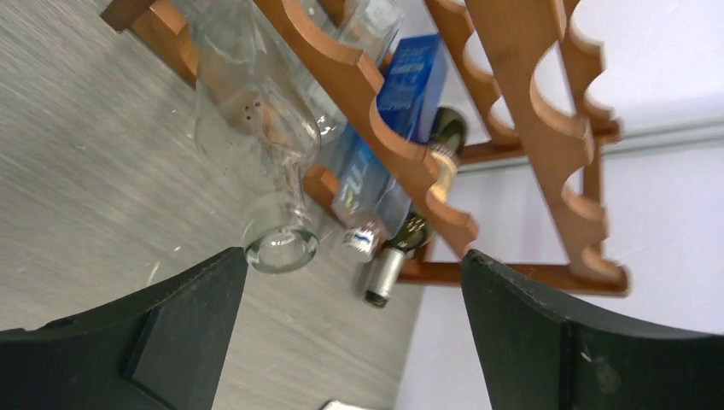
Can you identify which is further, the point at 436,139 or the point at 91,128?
the point at 436,139

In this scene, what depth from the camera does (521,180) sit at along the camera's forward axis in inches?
25.67

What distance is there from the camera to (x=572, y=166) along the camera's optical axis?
246mm

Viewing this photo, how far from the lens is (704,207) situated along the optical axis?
0.482 metres

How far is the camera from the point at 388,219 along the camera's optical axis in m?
0.387

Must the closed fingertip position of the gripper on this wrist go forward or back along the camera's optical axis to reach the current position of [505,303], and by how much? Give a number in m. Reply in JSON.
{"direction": "back", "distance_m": 0.046}

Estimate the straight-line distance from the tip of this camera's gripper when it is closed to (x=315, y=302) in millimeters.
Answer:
266

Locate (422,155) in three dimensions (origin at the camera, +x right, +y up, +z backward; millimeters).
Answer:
(51, 43, -289)

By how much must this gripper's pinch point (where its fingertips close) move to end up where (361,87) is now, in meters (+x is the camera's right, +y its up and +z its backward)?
(0.006, 0.099, -0.096)

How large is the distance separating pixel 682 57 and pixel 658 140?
0.414 feet

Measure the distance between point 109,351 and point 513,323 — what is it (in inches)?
3.67

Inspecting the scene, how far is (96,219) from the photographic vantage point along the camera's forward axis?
0.786 ft

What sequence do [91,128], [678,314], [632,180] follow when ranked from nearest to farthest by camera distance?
1. [91,128]
2. [678,314]
3. [632,180]

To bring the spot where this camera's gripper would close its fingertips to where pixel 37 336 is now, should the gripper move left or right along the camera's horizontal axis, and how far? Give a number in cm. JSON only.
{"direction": "left", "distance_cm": 4.6}

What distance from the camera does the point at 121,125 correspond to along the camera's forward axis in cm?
25.4

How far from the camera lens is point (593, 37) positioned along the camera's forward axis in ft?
1.563

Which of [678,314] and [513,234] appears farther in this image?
[513,234]

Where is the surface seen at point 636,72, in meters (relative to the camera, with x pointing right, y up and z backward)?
(0.377, 0.186, -0.493)

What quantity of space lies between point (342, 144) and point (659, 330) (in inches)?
13.55

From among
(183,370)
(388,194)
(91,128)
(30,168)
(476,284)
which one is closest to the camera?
(183,370)

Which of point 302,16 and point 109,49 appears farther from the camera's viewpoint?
point 109,49

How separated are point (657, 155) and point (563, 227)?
15.38 inches

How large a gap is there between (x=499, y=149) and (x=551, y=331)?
49.8 centimetres

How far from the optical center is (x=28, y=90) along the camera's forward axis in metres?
0.216

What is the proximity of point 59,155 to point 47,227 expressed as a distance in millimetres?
45

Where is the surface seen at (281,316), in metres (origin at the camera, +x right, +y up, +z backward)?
(-0.074, -0.104, -0.360)

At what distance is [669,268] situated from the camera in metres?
0.461
